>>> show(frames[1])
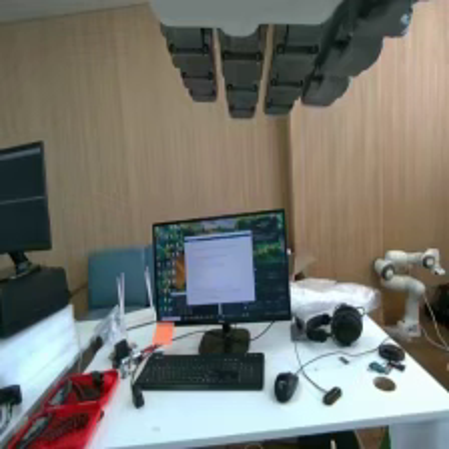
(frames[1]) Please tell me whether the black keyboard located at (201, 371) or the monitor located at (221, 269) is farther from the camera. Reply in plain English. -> The monitor lies farther out.
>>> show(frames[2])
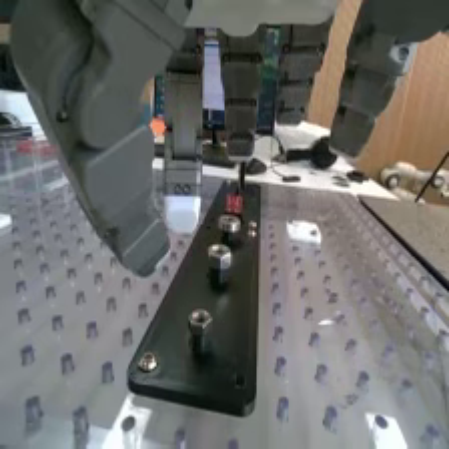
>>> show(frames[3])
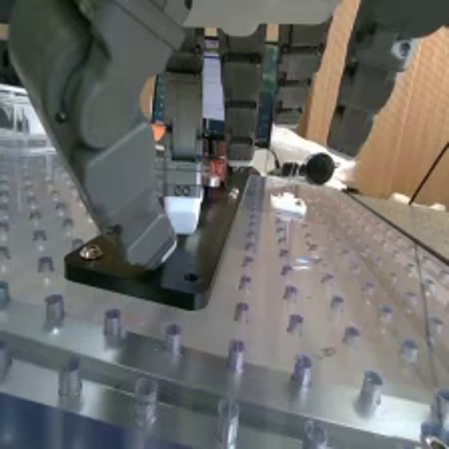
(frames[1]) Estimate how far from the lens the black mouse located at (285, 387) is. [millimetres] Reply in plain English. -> Maybe 817mm.
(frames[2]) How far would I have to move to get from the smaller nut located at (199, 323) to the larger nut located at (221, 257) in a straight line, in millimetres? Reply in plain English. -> Around 66mm.
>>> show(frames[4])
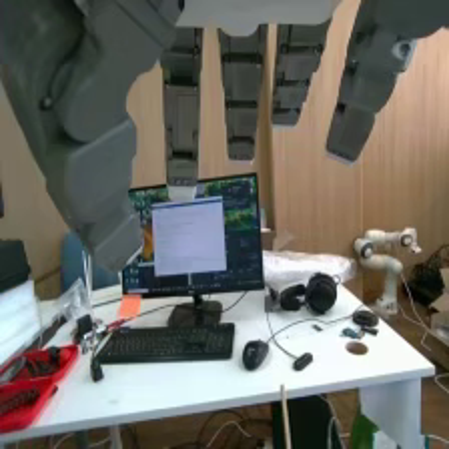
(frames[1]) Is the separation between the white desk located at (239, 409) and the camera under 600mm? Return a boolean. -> false
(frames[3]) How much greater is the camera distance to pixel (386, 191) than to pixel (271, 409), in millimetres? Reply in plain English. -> The gap is 2591mm.
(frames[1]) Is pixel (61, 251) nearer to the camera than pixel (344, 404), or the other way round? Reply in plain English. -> Closer: pixel (344, 404)
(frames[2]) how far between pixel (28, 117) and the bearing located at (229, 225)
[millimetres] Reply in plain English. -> Best guess: 1275mm.
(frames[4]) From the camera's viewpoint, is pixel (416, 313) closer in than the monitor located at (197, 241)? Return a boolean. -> false
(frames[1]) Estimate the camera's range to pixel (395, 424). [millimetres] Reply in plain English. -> Close to 729mm.
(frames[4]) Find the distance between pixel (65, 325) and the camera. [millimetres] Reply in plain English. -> It's roughly 1112mm from the lens.
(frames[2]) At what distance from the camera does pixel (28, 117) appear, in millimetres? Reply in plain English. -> Close to 1166mm.
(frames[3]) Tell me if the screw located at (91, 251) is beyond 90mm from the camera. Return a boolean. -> true
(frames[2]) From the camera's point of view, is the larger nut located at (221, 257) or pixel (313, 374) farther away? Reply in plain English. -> Probably the larger nut located at (221, 257).
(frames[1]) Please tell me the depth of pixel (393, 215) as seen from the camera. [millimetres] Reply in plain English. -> Close to 2720mm.
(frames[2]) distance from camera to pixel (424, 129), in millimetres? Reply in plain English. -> Close to 2615mm.
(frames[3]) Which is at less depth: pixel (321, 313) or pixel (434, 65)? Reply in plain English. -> Pixel (321, 313) is nearer.
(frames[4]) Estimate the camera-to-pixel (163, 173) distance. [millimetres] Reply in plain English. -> Looks like 2779mm.
